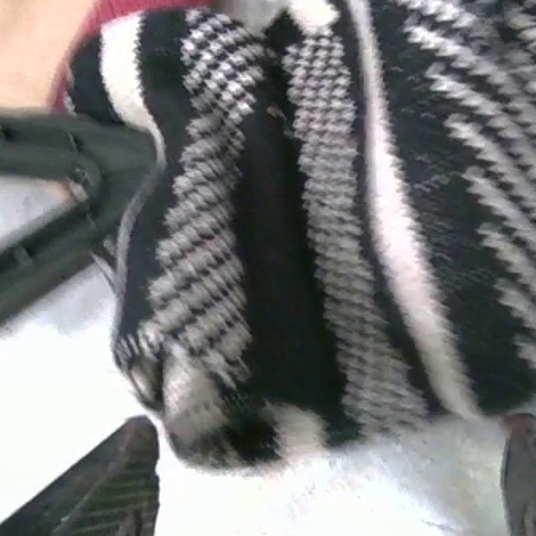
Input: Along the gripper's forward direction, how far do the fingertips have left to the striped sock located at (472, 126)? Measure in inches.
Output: 0.6 inches ahead.
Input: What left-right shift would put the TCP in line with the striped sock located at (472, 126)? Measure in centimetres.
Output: About 2.0 centimetres right.
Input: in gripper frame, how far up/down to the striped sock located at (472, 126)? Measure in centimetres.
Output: Shift 4.6 centimetres up.
